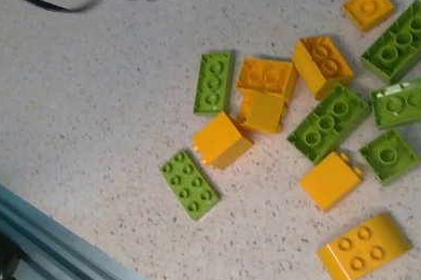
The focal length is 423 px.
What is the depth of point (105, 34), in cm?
51.2
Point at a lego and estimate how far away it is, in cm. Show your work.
Position in the image: (327, 121)
Edges: (302, 153), (356, 94)
Apparent size = √((356 - 302)² + (153 - 94)²) = 80 px
Physical size ≈ 6.5 cm
Depth = focal length · physical size / apparent size = 423 · 6.5 / 80 = 34.4 cm
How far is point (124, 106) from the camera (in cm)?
46.7
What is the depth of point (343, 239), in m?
0.310
